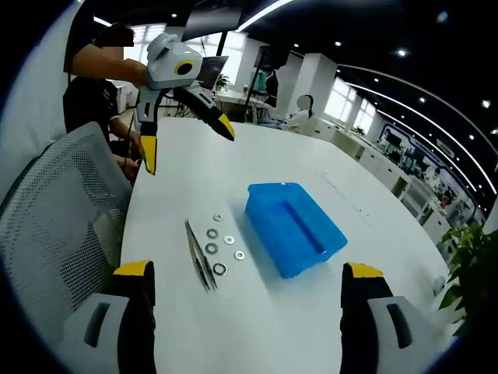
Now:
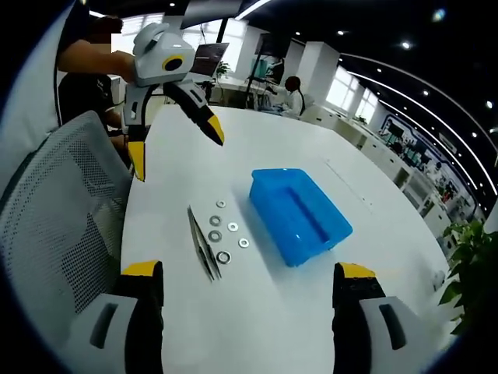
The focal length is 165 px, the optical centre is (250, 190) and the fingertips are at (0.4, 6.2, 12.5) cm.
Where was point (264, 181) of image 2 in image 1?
[260, 195]
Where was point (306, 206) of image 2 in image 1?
[302, 220]
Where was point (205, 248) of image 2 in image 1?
[202, 260]
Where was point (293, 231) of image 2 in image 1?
[288, 243]
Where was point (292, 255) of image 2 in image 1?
[287, 267]
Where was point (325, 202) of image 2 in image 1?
[321, 215]
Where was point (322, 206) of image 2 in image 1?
[318, 218]
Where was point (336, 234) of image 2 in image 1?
[331, 246]
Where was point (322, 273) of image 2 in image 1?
[317, 284]
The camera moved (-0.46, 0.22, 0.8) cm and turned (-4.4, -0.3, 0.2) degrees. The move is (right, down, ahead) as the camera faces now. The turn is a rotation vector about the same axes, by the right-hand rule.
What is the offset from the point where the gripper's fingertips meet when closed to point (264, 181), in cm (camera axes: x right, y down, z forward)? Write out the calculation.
In image 1: (260, 195)
Lens distortion: small
Corrected for the turn = (260, 195) rotated by (4.4, 0.3, -0.2) degrees = (261, 182)
Disparity in x = 261 - 264 = -3 px, too small to triangulate
Depth by eye ≈ 30.1 cm
Right of the camera = (x - centre x) · depth / focal length = (264 - 250) · 30.1 / 165 = 2.6 cm
Down from the camera = (y - centre y) · depth / focal length = (181 - 190) · 30.1 / 165 = -1.6 cm
From the fingertips = (right, down, depth) - fingertips = (2.6, -1.6, 30.1) - (0.4, 6.2, 12.5) = (2.2, -7.8, 17.6) cm
Between the fingers? no
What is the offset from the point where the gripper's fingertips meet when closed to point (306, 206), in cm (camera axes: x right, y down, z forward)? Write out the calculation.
In image 1: (302, 220)
Lens distortion: small
Corrected for the turn = (302, 220) rotated by (4.4, 0.3, -0.2) degrees = (302, 207)
Disparity in x = 302 - 306 = -4 px, too small to triangulate
Depth by eye ≈ 31.8 cm
Right of the camera ≈ 11.4 cm
Down from the camera ≈ 3.3 cm
From the fingertips = (right, down, depth) - fingertips = (11.4, 3.3, 31.8) - (0.4, 6.2, 12.5) = (11.0, -2.9, 19.3) cm
Between the fingers? no
